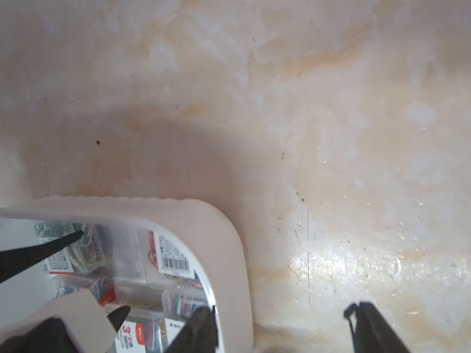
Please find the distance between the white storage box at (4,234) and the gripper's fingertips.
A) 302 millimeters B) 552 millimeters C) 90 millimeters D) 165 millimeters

A

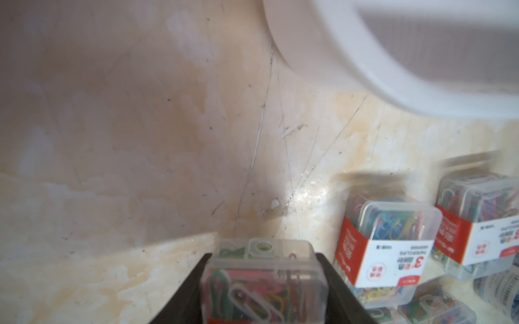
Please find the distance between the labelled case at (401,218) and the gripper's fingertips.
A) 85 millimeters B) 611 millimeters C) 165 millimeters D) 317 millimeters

A

